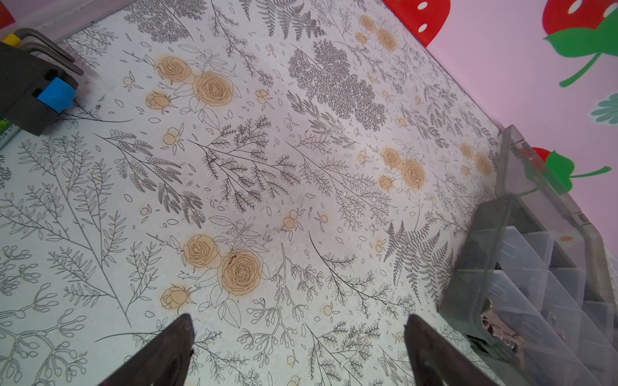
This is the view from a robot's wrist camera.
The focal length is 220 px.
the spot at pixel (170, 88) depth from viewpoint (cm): 22.0
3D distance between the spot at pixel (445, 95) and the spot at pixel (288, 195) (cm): 35.6
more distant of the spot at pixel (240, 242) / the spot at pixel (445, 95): spot at pixel (445, 95)
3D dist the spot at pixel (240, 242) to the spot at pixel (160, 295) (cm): 7.4
